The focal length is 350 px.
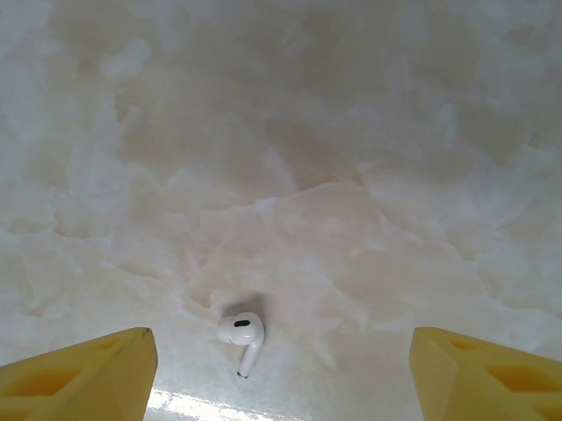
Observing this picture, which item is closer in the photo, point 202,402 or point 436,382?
point 436,382

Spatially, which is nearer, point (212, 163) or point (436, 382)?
point (436, 382)

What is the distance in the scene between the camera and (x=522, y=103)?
6.56 inches

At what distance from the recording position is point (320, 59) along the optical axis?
16.6cm

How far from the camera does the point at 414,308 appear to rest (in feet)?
0.567

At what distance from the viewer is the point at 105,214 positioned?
0.171 metres

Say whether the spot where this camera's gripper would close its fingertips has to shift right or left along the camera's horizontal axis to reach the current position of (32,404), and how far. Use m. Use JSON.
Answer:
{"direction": "left", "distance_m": 0.043}

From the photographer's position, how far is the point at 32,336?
0.175 m

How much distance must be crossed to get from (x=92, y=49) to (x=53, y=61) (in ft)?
0.067

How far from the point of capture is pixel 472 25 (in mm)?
165

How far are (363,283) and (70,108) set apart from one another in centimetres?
16.9

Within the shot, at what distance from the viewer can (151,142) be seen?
0.169 meters

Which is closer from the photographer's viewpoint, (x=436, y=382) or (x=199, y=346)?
(x=436, y=382)

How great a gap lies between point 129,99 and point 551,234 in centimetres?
22.0

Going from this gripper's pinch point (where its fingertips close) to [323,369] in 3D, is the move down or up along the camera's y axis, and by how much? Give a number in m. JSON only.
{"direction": "down", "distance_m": 0.044}

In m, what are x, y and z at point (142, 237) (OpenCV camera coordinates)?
(-0.069, 0.012, 0.172)

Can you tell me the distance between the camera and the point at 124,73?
167mm

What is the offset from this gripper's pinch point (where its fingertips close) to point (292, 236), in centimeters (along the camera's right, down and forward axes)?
(0.5, -2.4, 7.8)

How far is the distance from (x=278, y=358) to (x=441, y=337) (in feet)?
0.361

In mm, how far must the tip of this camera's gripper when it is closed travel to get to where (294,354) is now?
89

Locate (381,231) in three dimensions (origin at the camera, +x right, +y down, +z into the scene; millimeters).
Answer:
(50, 9, 171)

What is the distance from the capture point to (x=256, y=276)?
0.173 metres

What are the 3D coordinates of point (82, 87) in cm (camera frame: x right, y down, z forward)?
(-9.8, -6.2, 16.8)

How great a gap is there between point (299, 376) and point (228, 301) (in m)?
0.053

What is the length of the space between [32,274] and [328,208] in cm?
15.3
